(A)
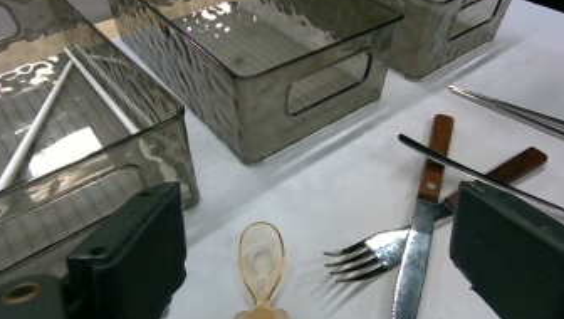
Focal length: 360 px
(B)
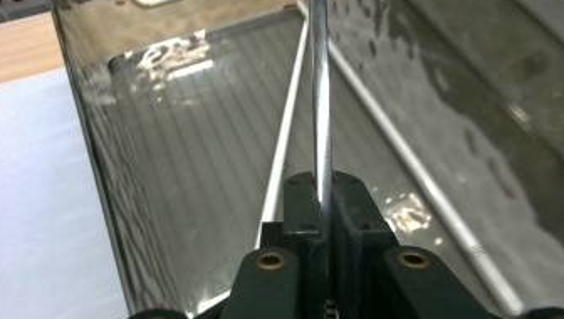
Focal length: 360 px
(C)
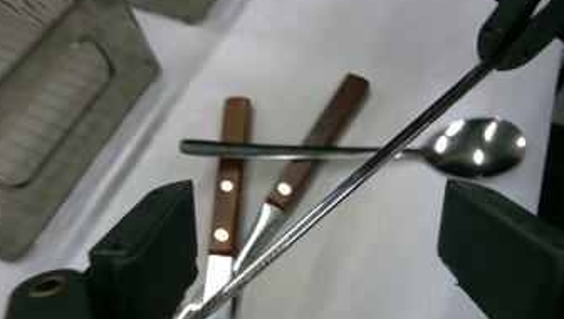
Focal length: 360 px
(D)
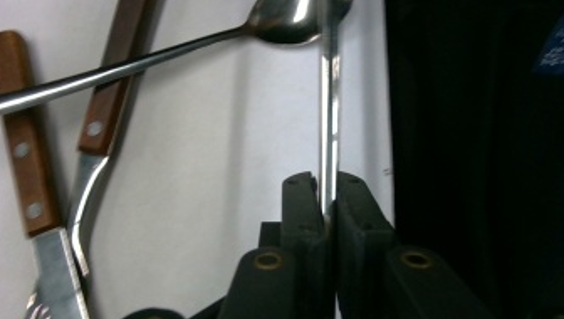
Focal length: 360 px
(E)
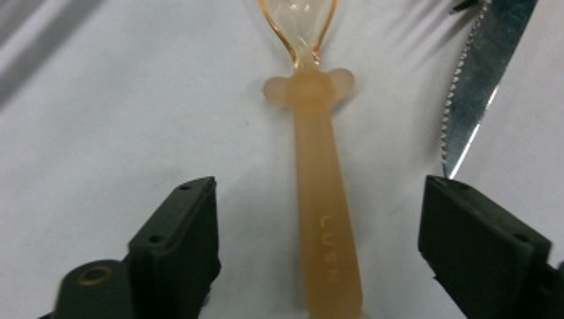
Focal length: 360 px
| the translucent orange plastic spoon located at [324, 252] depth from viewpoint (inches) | 4.1 |
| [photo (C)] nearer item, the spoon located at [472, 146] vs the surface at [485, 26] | surface at [485, 26] |
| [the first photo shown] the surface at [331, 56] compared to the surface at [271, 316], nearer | surface at [271, 316] |
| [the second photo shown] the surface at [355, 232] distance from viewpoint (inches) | 3.0 |
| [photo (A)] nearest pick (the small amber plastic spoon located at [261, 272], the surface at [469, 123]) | small amber plastic spoon located at [261, 272] |
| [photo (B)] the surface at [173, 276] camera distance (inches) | 7.0 |
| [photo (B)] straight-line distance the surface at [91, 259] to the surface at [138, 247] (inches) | 2.9 |
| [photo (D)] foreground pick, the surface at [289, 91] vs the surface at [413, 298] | surface at [413, 298] |
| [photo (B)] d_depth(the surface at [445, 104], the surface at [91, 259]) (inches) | 1.9 |
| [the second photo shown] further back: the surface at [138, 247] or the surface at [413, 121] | surface at [413, 121] |
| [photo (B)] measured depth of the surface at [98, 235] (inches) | 7.5 |
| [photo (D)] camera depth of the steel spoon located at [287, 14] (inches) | 6.5 |
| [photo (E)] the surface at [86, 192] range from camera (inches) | 4.7 |
